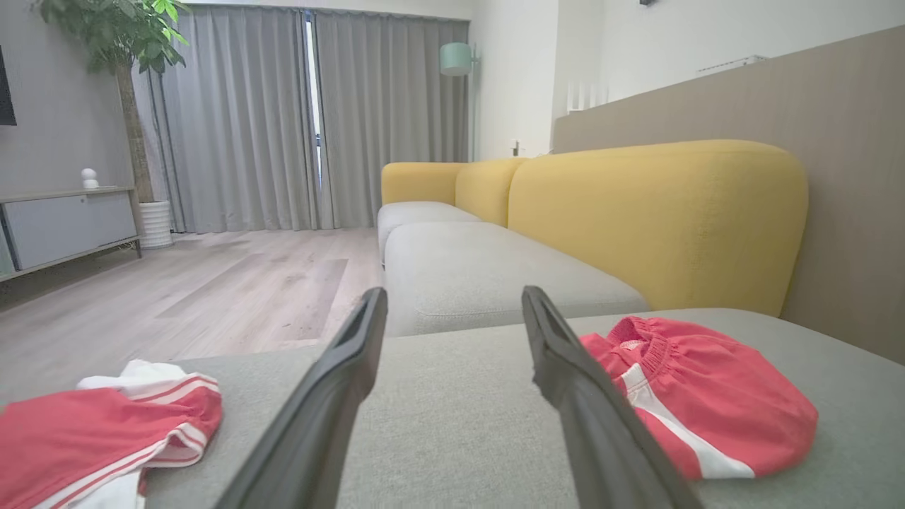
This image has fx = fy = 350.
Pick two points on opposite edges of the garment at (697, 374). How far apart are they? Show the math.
Physical size ≈ 17.0 cm
Opposite edges: (654, 318), (772, 472)
Apparent size = √((772 - 654)² + (472 - 318)²) = 194 px
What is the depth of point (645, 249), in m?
0.831
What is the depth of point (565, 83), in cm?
182.9
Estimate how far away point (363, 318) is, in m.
0.092
